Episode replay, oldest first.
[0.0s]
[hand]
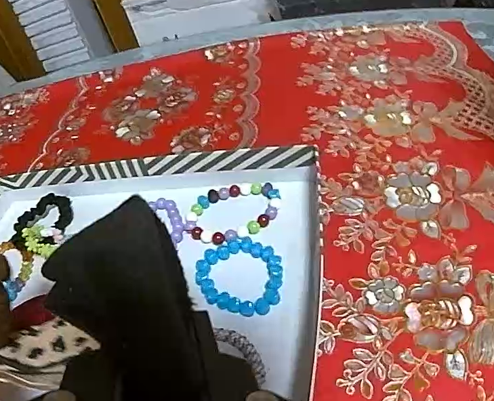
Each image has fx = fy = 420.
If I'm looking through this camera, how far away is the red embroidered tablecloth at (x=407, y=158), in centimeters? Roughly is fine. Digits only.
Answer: 34
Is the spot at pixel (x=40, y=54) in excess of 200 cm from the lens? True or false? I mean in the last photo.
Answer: false
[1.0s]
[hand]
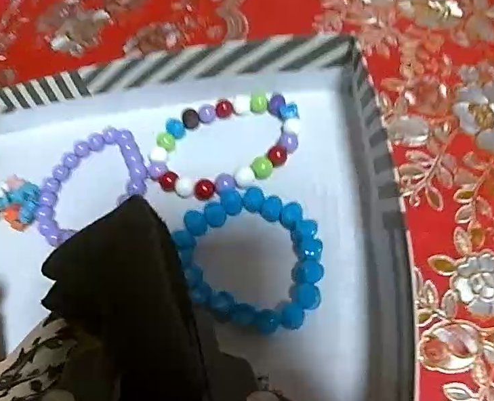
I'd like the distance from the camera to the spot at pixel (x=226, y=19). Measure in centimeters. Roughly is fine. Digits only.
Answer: 27
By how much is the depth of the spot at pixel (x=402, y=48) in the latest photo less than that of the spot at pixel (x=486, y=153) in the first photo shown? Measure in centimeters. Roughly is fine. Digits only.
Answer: 10
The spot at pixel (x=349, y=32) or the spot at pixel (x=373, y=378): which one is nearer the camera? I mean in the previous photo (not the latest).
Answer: spot at pixel (x=373, y=378)
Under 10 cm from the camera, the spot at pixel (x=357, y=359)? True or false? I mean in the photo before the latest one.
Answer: false
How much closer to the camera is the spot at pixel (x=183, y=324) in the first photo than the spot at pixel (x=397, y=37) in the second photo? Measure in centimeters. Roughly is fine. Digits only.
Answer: 14
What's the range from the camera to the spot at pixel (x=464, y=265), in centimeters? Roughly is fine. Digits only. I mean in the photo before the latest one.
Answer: 26
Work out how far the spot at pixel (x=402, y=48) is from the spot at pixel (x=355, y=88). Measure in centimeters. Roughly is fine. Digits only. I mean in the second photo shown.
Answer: 7
